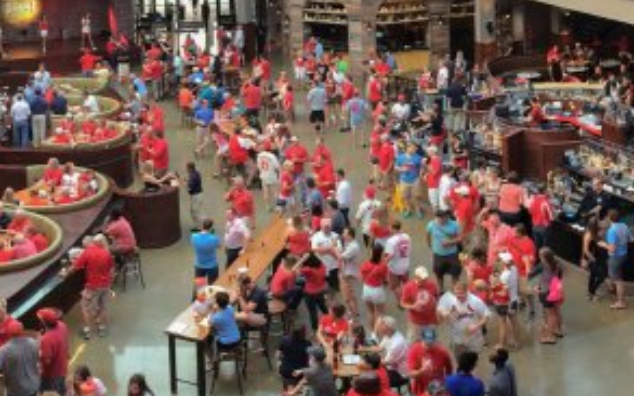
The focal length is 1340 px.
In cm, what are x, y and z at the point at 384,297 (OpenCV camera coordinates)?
(79, 117, 1583)

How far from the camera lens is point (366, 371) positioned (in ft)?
40.5

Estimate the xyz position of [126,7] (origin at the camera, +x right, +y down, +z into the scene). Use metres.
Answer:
(-6.12, -6.12, 42.76)

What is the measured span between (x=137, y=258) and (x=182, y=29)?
89.6 feet

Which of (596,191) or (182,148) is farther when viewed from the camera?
(182,148)

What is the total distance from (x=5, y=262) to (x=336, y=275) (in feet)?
13.9

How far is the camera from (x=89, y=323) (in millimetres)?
16573

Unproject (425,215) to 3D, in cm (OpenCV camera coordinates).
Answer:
(176, 28, 2192)

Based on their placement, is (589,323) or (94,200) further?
(94,200)

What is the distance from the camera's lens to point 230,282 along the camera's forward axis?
16027mm

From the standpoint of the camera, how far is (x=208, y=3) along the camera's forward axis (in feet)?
149

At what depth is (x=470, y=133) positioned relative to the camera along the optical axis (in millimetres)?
24692

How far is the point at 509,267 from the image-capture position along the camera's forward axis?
1533cm

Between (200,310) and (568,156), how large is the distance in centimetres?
925

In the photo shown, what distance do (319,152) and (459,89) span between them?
7.47 meters

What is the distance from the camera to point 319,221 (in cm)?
1720

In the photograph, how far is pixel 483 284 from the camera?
15.1m

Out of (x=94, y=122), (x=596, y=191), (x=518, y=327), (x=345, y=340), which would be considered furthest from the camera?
(x=94, y=122)

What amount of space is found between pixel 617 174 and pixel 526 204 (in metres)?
2.53

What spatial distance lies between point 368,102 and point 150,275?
12.1 meters

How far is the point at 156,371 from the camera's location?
15278 millimetres

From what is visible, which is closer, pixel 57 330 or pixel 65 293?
pixel 57 330

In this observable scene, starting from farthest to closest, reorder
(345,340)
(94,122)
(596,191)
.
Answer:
(94,122) > (596,191) > (345,340)
